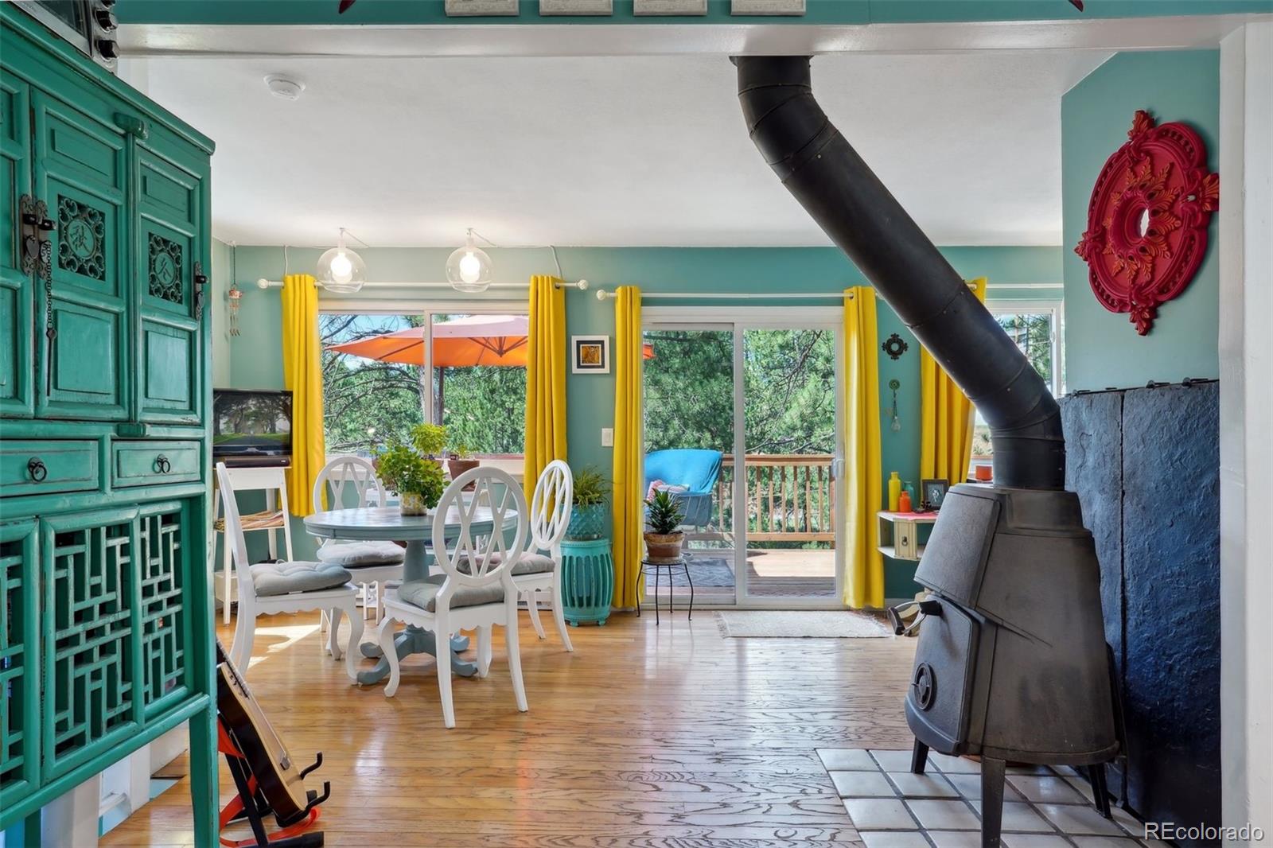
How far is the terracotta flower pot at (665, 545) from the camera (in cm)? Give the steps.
Edges: (643, 538), (683, 538)
Physical size ~ 24.9 cm
Size in pixels = 683 - 643 = 40 px
Focal length ~ 750 px
Depth = focal length * physical size / size in pixels = 750 * 24.9 / 40 = 466.9 cm
